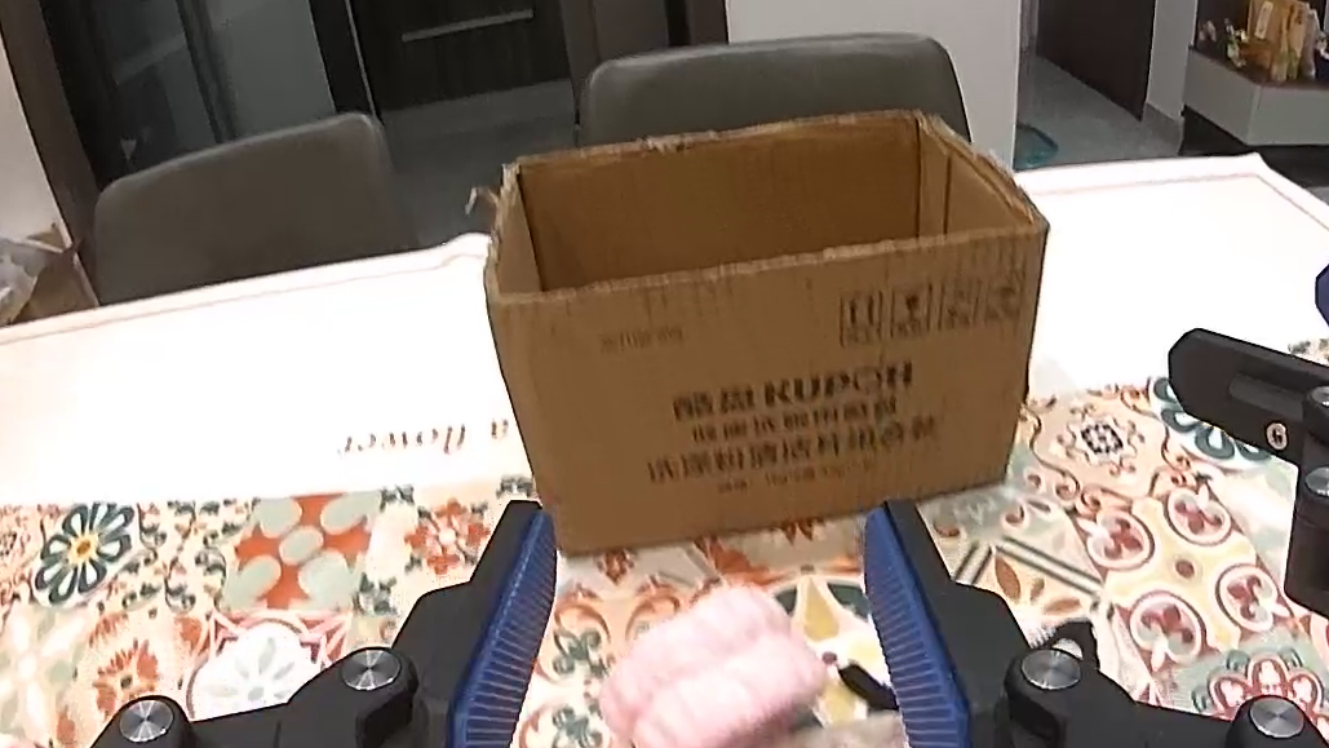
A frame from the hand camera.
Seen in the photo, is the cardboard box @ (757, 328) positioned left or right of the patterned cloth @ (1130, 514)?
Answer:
left
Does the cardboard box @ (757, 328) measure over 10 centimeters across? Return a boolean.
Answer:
true
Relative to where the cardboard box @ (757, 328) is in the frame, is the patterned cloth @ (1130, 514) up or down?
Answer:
down
